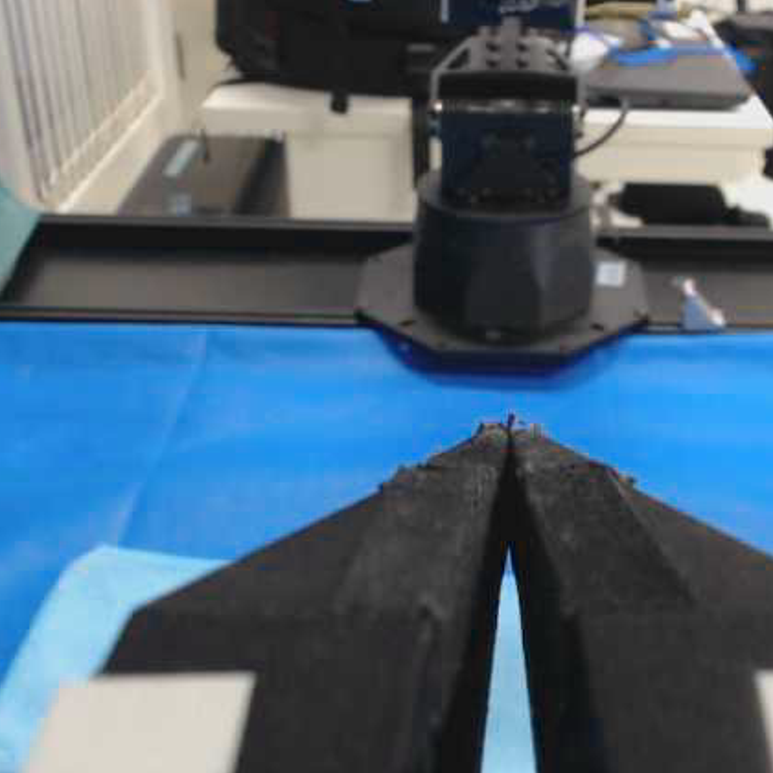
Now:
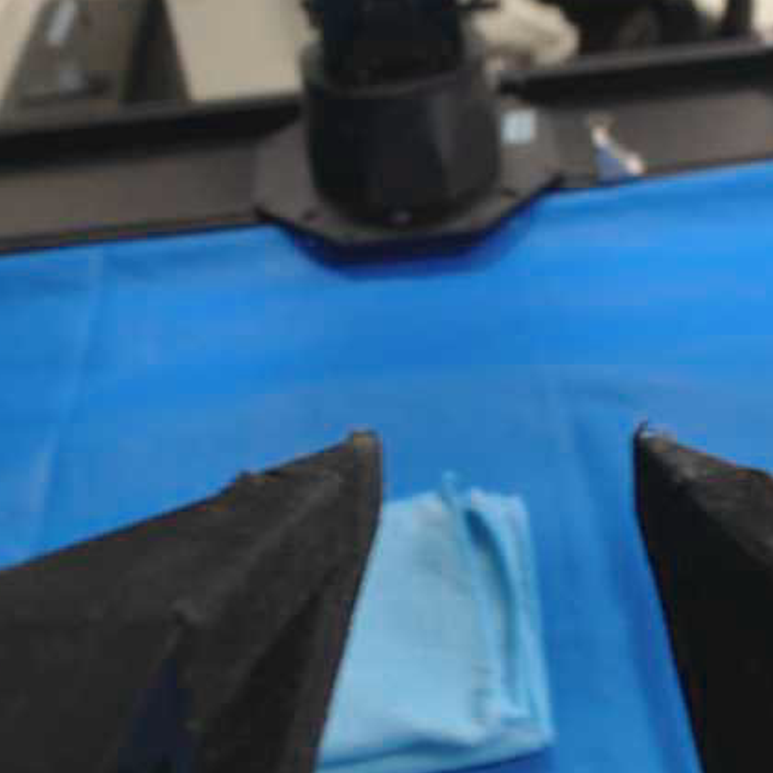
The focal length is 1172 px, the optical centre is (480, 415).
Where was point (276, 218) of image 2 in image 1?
[375, 321]
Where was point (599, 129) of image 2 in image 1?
[689, 282]
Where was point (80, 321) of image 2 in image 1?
[177, 388]
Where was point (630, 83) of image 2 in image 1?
[717, 254]
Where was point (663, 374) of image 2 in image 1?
[731, 502]
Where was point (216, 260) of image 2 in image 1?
[312, 353]
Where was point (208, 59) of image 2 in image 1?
[316, 204]
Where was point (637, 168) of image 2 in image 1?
[720, 322]
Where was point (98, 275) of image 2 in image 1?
[201, 351]
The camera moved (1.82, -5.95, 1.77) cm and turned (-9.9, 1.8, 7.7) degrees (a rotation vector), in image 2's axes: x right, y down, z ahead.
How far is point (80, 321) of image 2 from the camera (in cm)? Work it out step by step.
Same point in image 1: (177, 388)
Lens distortion: small
Without the rotation = (177, 388) rotated by (9.9, -1.8, -7.7) degrees = (117, 227)
Parallax in y = 227 - 321 = -94 px
Pixels from centre = 227 - 415 = -188 px
Depth = (focal length * move down - pixels from centre * move ahead) / parallax = (1172 * (-5.95) - (-188) * 1.77) / (-94) = (-6973.4 - (-332.76)) / (-94) = -6640.64 / (-94) = 70.6 cm
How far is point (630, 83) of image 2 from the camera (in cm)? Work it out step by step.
Same point in image 1: (717, 254)
Lens distortion: small
Without the rotation = (717, 254) rotated by (9.9, -1.8, -7.7) degrees = (650, 13)
Parallax in y = 13 - 83 = -70 px
Pixels from centre = 13 - 415 = -402 px
Depth = (focal length * move down - pixels from centre * move ahead) / parallax = (1172 * (-5.95) - (-402) * 1.77) / (-70) = (-6973.4 - (-711.54)) / (-70) = -6261.86 / (-70) = 89.5 cm
